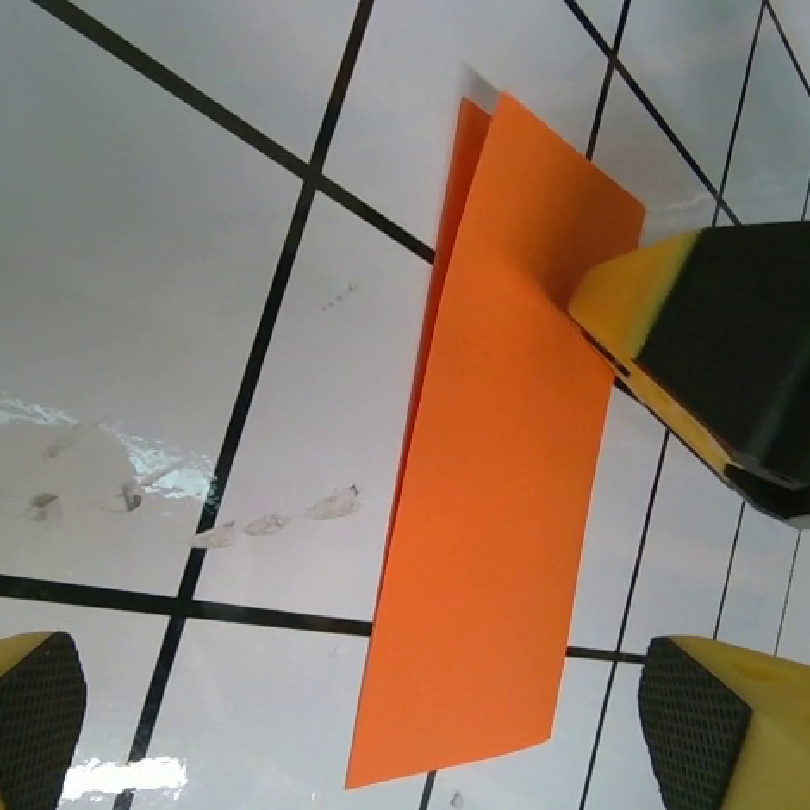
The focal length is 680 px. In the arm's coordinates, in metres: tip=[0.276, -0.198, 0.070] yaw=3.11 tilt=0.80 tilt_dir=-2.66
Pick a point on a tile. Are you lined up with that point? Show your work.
Tile: at (199, 517)
Spot straight below the gripper: (155, 560)
Gap right in the picture ≈ 0.010 m
Gap up in the picture ≈ 0.008 m
Picture right, in the arm's axes = (cos(yaw), sin(yaw)) = (cos(3.11), sin(3.11)) = (-1.000, 0.032)
Picture up, in the arm's axes = (-sin(yaw), cos(yaw)) = (-0.032, -1.000)
Move = gap right × picture right + gap up × picture up = 0.010 × (-1.000, 0.032) + 0.008 × (-0.032, -1.000) = (-0.010, -0.008) m
Goal = tip + move = (0.276, -0.198) + (-0.010, -0.008) = (0.266, -0.206) m
Distance to move = √((-0.010)² + (-0.008)²) = 0.013 m
Lined up (within 0.02 m)? 0.013 < 0.02, so yes
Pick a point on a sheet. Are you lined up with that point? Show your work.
Sheet: at (502, 481)
Spot straight below the gripper: (155, 560)
Gap right in the picture ≈ 0.114 m
Gap up in the picture ≈ 0.003 m
Picture right, in the arm's axes = (cos(yaw), sin(yaw)) = (cos(3.11), sin(3.11)) = (-1.000, 0.032)
Picture up, in the arm's axes = (-sin(yaw), cos(yaw)) = (-0.032, -1.000)
Move = gap right × picture right + gap up × picture up = 0.114 × (-1.000, 0.032) + 0.003 × (-0.032, -1.000) = (-0.114, 0.001) m
Goal = tip + move = (0.276, -0.198) + (-0.114, 0.001) = (0.162, -0.197) m
Distance to move = √((-0.114)² + 0.001²) = 0.114 m
Lined up (within 0.02 m)? 0.114 ≥ 0.02, so no
